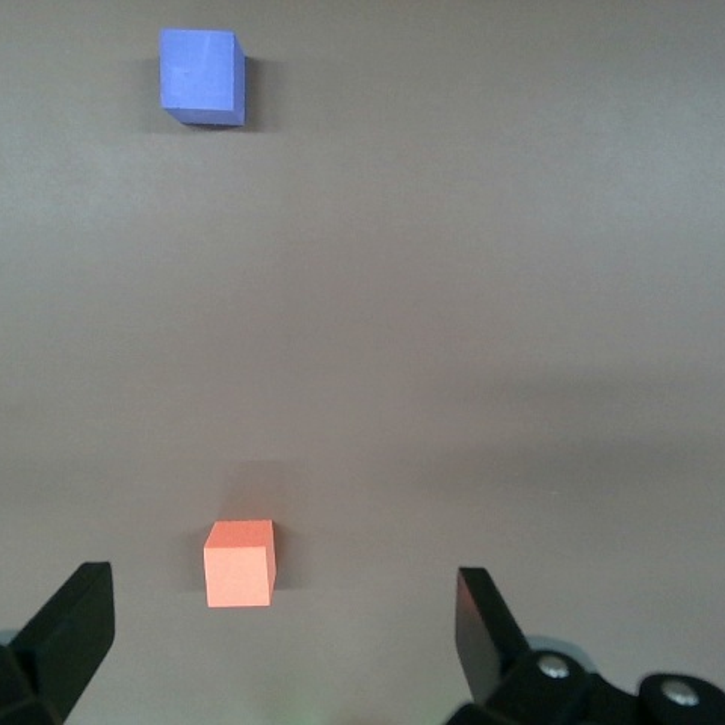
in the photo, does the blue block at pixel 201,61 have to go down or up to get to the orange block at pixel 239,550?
Down.
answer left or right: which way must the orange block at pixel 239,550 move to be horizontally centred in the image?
Right.
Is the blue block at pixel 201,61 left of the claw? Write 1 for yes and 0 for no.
1
